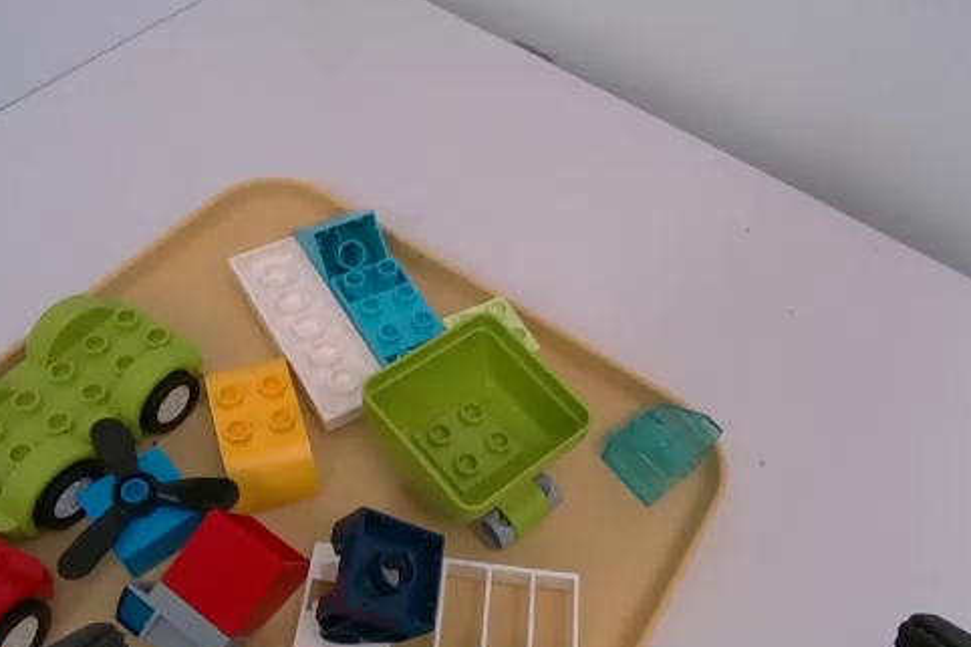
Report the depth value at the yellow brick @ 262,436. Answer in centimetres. In this image, the depth of the yellow brick @ 262,436 is roughly 29.5 centimetres.
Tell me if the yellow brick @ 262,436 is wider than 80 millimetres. no
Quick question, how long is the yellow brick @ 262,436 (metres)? The estimate for the length of the yellow brick @ 262,436 is 0.057 metres.
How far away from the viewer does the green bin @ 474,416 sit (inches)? The range from the camera to the green bin @ 474,416 is 12.3 inches.
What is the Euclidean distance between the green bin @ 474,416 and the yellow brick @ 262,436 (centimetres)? Straight-line distance, the green bin @ 474,416 to the yellow brick @ 262,436: 8.1 centimetres.
